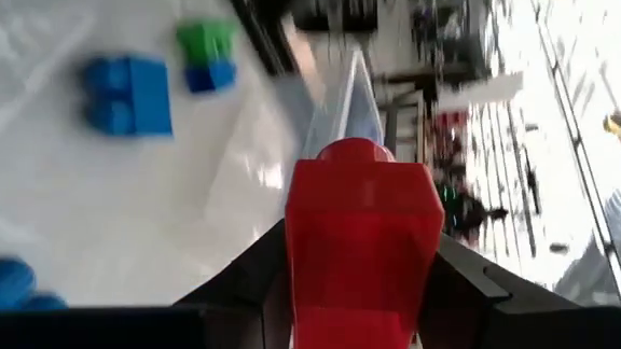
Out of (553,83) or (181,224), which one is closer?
(181,224)

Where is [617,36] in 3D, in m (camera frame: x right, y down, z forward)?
(3.009, -1.359, 3.396)

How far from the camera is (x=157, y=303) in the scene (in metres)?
0.32

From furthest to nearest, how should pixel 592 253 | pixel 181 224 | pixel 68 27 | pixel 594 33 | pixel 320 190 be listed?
pixel 594 33, pixel 592 253, pixel 181 224, pixel 68 27, pixel 320 190

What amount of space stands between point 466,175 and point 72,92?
12.586 ft

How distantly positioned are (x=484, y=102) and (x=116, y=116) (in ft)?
13.37

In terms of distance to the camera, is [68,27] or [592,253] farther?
[592,253]

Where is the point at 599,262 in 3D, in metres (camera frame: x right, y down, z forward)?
(2.542, 0.772, 3.028)

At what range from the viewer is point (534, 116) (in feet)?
11.61

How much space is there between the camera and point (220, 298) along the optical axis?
0.06 metres

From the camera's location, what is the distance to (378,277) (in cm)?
7.7

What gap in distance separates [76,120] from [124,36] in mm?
89

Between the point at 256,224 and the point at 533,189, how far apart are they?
3.68 meters

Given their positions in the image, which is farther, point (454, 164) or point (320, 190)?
point (454, 164)

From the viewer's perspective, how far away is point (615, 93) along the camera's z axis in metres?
3.29

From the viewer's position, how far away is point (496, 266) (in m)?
0.07

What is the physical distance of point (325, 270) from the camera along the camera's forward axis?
0.08 metres

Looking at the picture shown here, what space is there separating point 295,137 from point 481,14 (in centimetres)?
427.4

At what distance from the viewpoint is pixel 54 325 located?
34mm

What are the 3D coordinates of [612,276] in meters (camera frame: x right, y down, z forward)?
(2.601, 0.877, 2.966)

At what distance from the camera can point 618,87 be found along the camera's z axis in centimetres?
328.6

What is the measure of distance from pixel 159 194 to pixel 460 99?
4023mm

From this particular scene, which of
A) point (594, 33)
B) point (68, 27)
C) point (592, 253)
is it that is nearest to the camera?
point (68, 27)
